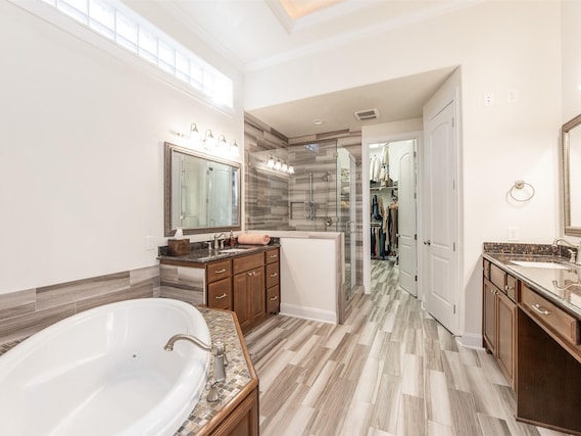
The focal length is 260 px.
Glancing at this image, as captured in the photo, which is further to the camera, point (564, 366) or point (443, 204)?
point (443, 204)

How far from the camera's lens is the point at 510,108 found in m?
2.37

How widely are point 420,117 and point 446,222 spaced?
5.90ft

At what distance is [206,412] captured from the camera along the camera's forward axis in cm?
93

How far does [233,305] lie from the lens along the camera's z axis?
2.52 meters

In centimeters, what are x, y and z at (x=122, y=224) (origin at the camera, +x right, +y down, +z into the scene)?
(-139, 5, 213)

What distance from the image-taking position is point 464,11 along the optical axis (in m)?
2.47

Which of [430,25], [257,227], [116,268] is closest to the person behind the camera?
[116,268]

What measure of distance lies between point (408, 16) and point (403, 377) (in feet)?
10.9

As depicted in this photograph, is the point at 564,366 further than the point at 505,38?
No

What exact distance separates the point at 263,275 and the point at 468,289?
6.79ft

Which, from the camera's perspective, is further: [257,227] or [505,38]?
[257,227]

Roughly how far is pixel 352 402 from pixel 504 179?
230 cm

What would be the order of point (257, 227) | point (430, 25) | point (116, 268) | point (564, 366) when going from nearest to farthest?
point (564, 366), point (116, 268), point (430, 25), point (257, 227)

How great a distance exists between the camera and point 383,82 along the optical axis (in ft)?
9.13

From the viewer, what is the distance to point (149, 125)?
235 centimetres

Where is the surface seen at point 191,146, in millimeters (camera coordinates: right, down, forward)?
(-1060, -764, 2769)

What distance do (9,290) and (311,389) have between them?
2024mm

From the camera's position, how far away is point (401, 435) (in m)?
1.49

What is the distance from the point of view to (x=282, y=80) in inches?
131

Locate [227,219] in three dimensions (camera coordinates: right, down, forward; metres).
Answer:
(-0.82, 0.01, 3.34)

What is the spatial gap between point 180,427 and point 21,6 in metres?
2.48

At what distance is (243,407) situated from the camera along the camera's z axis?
1032 millimetres
